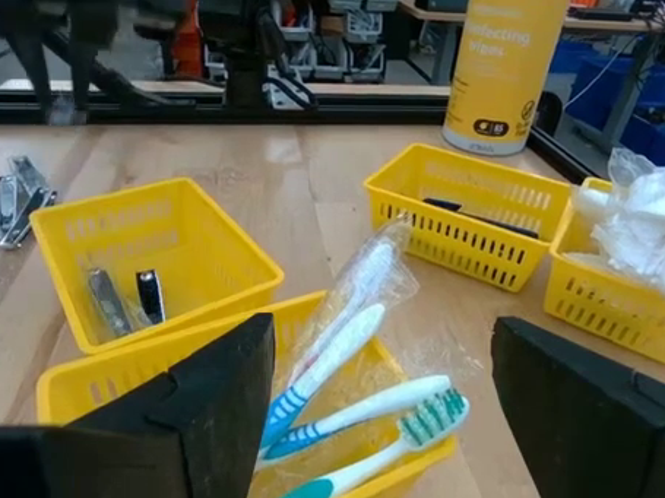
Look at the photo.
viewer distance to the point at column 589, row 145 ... 292.0 cm
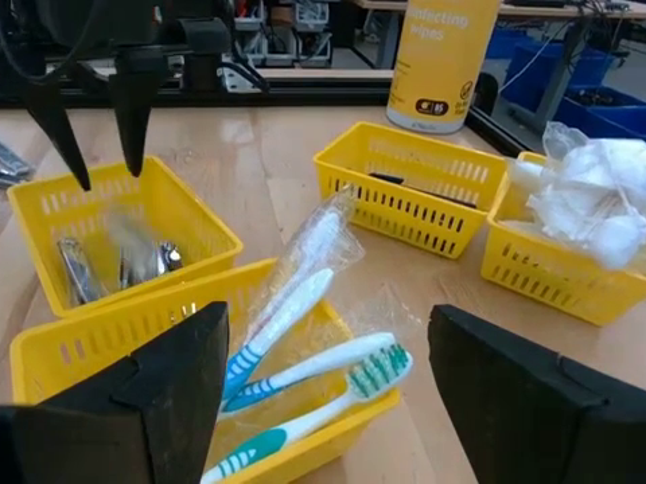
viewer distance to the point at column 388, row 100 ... 66.9 cm
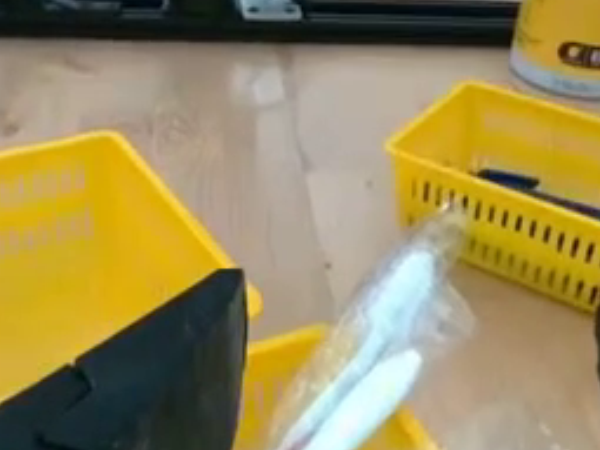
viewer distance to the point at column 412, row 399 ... 32.8 cm
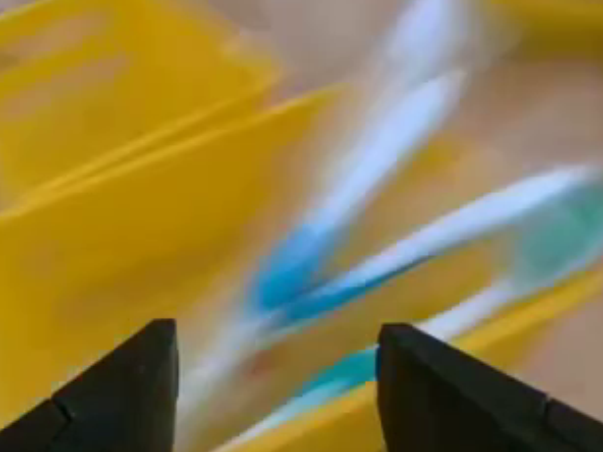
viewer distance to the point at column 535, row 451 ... 6.6 cm
